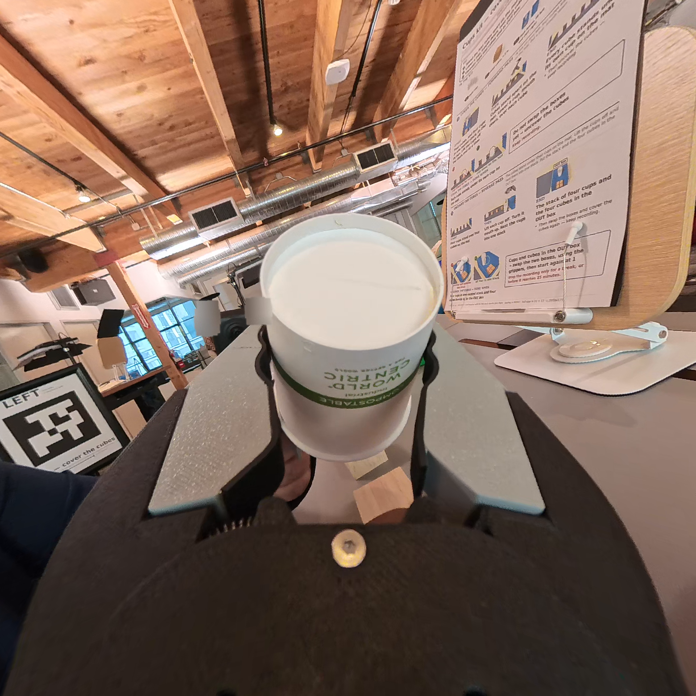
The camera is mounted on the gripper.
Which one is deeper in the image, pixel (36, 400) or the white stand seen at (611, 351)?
pixel (36, 400)
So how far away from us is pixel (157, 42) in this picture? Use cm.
243.1
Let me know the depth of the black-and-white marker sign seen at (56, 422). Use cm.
82.2
